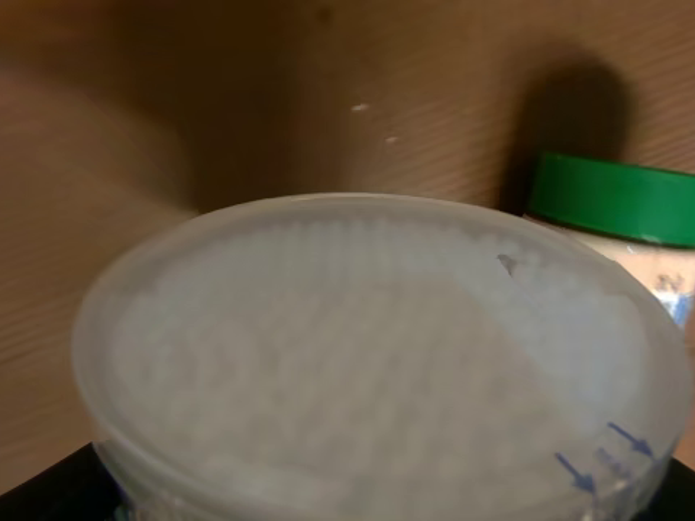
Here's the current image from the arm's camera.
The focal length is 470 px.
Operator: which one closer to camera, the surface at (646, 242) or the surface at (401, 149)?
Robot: Looks like the surface at (646, 242).
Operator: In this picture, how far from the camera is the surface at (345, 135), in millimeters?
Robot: 185 mm or so.
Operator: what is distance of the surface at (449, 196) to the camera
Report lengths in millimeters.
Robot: About 200 mm.
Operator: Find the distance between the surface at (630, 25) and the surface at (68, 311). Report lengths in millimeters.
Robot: Around 256 mm, point to point.
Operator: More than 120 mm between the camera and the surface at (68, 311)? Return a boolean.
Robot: True
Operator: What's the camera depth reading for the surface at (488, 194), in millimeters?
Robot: The surface at (488, 194) sits about 203 mm away.
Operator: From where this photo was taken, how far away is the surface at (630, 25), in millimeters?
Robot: That's 189 mm.
